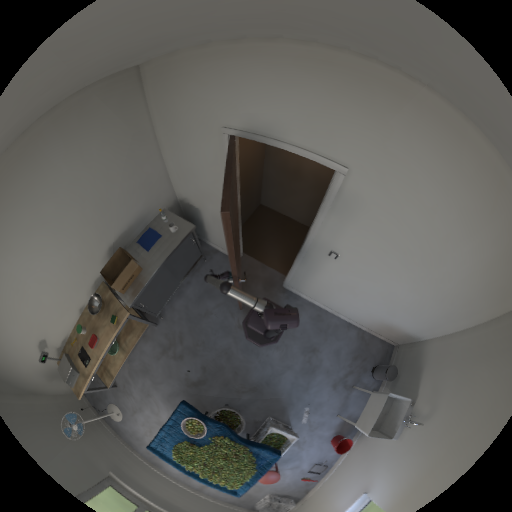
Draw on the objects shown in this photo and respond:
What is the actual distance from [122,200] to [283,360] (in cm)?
276.2

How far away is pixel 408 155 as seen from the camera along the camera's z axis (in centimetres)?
58.3

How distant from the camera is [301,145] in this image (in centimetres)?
91.8

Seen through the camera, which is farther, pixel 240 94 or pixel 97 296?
pixel 97 296

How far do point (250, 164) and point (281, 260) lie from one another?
5.036 feet

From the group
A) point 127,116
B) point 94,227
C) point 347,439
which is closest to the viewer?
point 127,116

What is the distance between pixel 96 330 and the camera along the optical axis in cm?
136.4

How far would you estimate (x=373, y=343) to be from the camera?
2236mm

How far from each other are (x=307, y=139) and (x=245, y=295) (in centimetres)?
111.2

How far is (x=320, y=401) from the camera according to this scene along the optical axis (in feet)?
6.065

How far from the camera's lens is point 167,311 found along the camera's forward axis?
94.28 inches

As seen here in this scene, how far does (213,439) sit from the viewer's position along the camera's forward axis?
3.820 feet

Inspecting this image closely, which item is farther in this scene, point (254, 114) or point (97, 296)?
point (97, 296)

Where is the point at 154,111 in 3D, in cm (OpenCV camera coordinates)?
(-96.6, -137.6, 114.8)

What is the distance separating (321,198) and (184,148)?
6.731ft

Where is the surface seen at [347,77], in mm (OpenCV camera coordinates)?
(417, -814, 462)

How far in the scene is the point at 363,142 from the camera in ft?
2.280

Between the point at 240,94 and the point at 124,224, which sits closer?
the point at 240,94

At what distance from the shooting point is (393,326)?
182.2cm

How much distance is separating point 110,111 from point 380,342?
4424 millimetres

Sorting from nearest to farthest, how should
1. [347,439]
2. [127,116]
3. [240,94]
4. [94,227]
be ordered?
[240,94] < [127,116] < [94,227] < [347,439]

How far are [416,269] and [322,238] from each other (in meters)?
0.863

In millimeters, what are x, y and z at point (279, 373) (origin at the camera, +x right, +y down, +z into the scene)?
(314, 1571, 2067)
